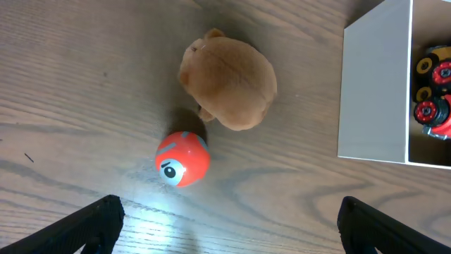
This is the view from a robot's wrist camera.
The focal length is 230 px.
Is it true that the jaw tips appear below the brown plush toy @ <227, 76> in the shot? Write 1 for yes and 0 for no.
1
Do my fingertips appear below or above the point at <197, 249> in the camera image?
above
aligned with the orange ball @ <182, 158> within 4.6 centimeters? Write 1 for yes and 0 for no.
0
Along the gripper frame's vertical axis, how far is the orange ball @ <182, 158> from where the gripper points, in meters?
down by 0.053 meters
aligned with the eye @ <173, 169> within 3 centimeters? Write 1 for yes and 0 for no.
0
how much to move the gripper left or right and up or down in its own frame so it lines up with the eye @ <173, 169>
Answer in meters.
left by 0.052 meters; down by 0.063 meters
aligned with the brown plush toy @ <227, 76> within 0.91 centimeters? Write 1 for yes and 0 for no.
0
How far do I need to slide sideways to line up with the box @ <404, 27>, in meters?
right by 0.179 meters
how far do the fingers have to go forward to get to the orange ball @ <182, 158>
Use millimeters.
116 millimeters
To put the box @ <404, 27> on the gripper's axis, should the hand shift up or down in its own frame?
up
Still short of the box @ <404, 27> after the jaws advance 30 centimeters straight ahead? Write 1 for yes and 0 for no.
0
